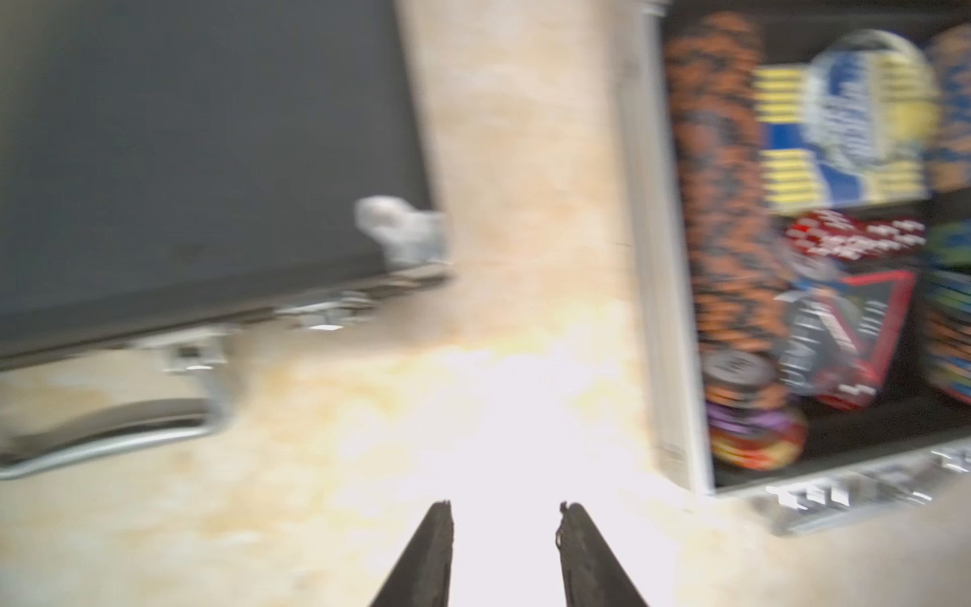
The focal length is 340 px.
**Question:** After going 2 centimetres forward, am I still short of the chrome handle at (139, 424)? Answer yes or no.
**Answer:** Yes

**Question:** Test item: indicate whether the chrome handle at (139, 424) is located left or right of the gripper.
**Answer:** left

